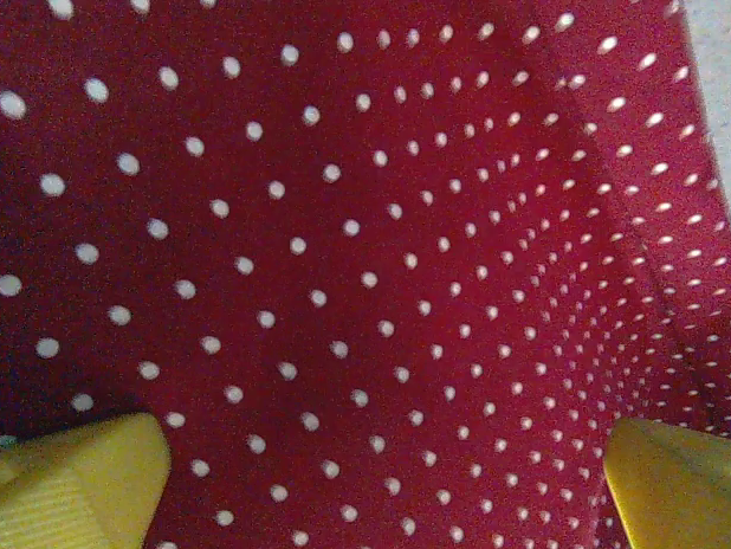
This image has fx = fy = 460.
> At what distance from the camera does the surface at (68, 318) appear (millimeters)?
80
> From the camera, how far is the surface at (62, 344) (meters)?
0.080
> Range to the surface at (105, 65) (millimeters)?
79
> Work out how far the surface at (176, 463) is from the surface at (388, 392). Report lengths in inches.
2.1
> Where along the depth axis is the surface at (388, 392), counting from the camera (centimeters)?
12.3
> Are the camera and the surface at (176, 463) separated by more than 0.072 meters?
yes
